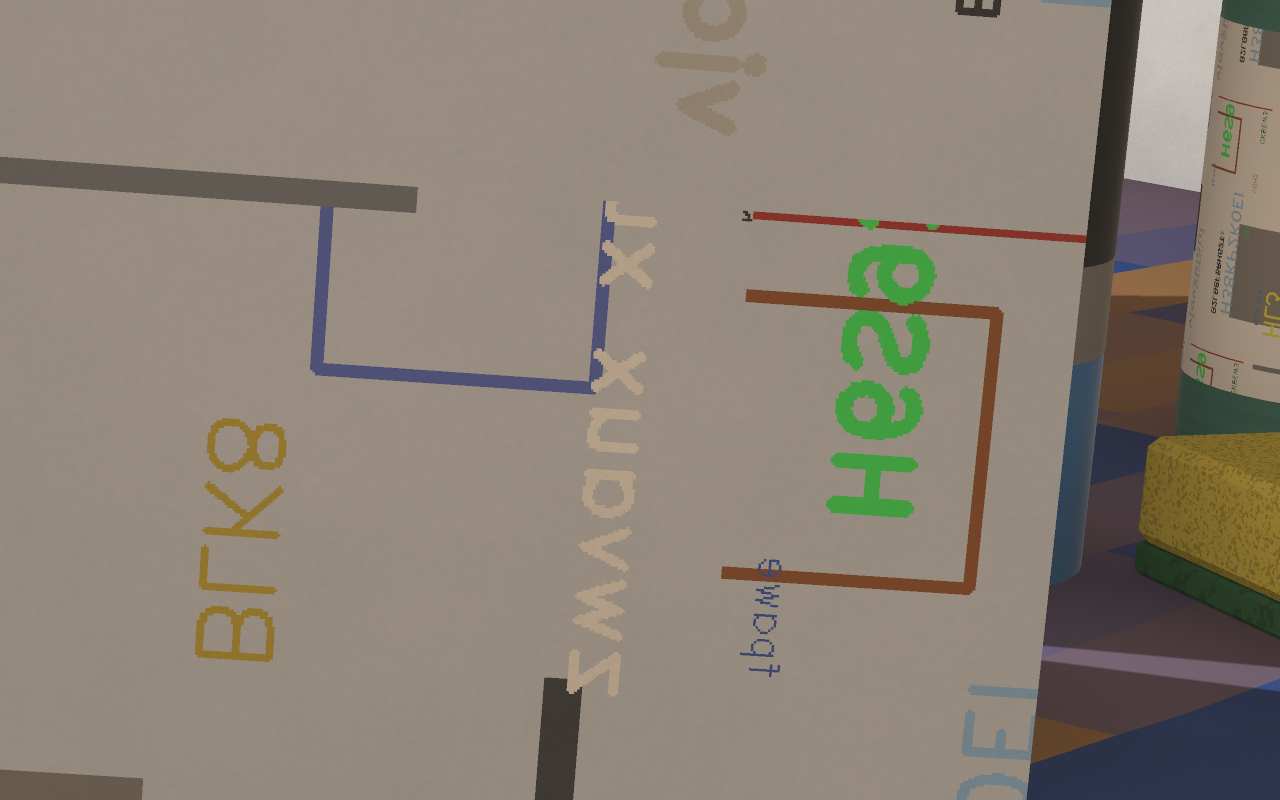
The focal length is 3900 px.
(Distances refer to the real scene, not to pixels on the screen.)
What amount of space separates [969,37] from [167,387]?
0.282ft

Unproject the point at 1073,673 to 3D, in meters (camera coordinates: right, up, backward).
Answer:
(0.071, -0.045, -0.635)

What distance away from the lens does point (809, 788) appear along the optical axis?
396 millimetres

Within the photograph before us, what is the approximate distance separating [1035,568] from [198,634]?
84 mm

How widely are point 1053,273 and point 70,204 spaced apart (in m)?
0.097

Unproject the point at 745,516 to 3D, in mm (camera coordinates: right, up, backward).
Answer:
(11, -12, -390)

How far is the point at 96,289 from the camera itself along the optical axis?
382 mm

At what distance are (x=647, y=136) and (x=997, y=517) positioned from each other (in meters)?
0.052

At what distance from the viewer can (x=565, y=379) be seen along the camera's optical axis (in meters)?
0.386

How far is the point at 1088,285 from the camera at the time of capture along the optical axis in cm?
68.0

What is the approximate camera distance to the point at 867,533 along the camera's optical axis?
39.1 cm

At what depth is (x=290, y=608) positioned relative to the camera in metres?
0.389

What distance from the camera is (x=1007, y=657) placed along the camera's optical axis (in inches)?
15.52

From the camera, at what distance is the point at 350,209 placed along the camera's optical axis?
0.381 m

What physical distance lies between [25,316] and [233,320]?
0.067ft

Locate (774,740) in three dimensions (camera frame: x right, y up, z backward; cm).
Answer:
(1.4, -3.5, -39.5)

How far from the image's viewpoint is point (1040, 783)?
574 mm

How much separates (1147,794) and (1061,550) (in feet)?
0.399
